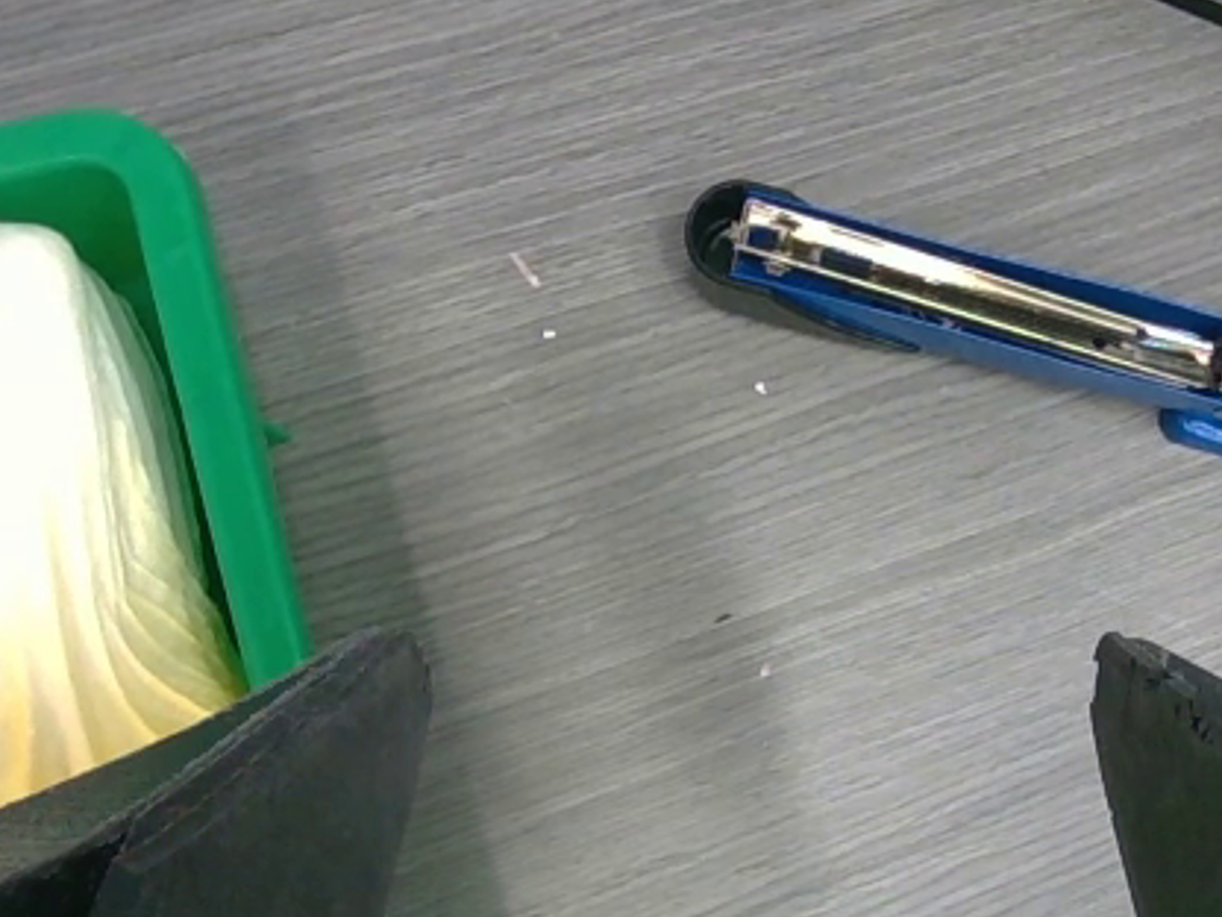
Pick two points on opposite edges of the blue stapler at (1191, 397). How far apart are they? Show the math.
Real size ≈ 3.6 cm
Edge pixels: (1179, 443), (1215, 316)
Size in the image = √((1215 − 1179)² + (443 − 316)²) = 132 px
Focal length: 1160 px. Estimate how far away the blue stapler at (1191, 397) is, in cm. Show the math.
Depth = focal length × real size ÷ size in the image = 1160 × 3.6 ÷ 132 = 31.6 cm
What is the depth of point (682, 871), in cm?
28.7
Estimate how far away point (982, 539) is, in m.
0.31
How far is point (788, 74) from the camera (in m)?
0.31
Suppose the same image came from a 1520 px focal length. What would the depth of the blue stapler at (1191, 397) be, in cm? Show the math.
Depth = focal length × real size ÷ size in the image = 1520 × 3.6 ÷ 132 = 41.5 cm
